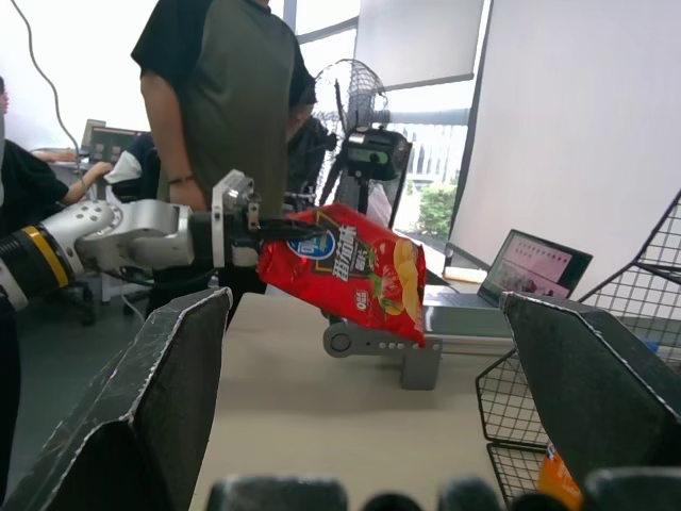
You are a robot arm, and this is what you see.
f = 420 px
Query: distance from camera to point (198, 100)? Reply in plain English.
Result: Close to 36.7 inches.
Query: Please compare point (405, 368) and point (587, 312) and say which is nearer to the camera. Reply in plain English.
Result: Point (587, 312) is closer.
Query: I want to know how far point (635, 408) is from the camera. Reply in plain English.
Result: Roughly 2.5 inches.
